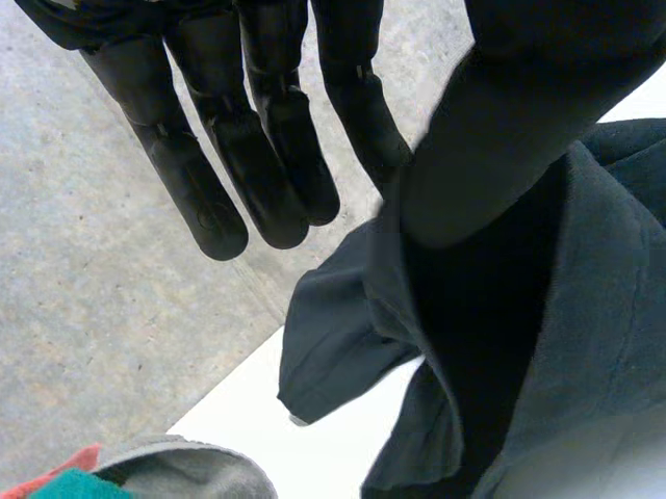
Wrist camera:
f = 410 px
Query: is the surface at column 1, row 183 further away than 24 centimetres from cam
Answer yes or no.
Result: Yes.
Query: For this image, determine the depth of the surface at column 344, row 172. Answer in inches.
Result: About 30.1 inches.
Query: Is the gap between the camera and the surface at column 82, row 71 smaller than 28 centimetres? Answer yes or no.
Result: No.
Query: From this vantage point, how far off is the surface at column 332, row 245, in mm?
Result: About 741 millimetres.
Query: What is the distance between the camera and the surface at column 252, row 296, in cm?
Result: About 67.1 centimetres.
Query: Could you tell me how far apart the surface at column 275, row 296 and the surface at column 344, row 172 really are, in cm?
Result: About 26.6 centimetres.
